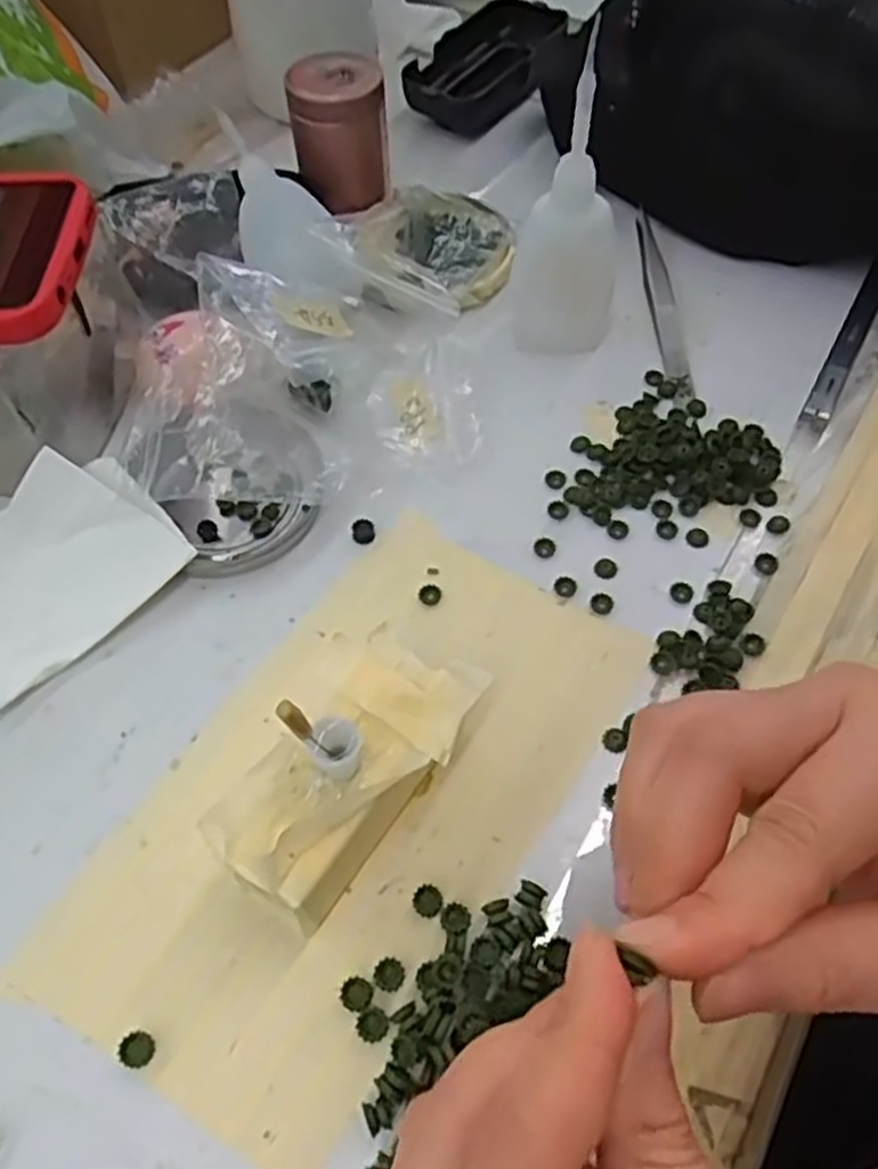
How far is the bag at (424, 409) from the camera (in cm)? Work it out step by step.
Opposite edges: (438, 338), (439, 465)
True size parallel to the image plane ≈ 5.3 cm
Size in pixels = √((439 − 438)² + (465 − 338)²) = 127 px
Focal length ≈ 850 px
Distance = focal length × true size / size in pixels = 850 × 5.3 / 127 = 35.5 cm
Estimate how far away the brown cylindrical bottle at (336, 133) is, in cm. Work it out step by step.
Opposite edges: (332, 53), (342, 214)
True size parallel to the image plane ≈ 7.7 cm
Size in pixels = √((342 − 332)² + (214 − 53)²) = 161 px
Distance = focal length × true size / size in pixels = 850 × 7.7 / 161 = 40.7 cm
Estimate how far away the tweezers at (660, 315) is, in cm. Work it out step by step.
Opposite edges: (640, 210), (683, 397)
True size parallel to the image plane ≈ 8.7 cm
Size in pixels = √((683 − 640)² + (397 − 210)²) = 192 px
Distance = focal length × true size / size in pixels = 850 × 8.7 / 192 = 38.5 cm
